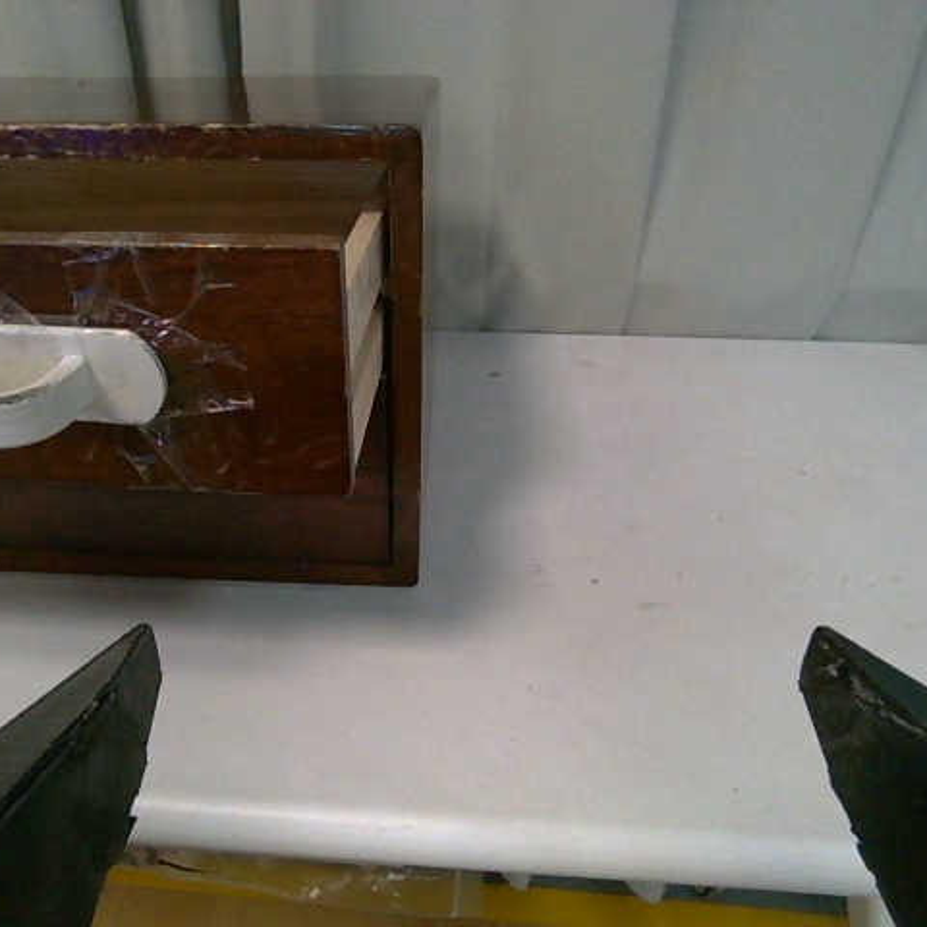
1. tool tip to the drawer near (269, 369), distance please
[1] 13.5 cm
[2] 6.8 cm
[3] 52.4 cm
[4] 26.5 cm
1
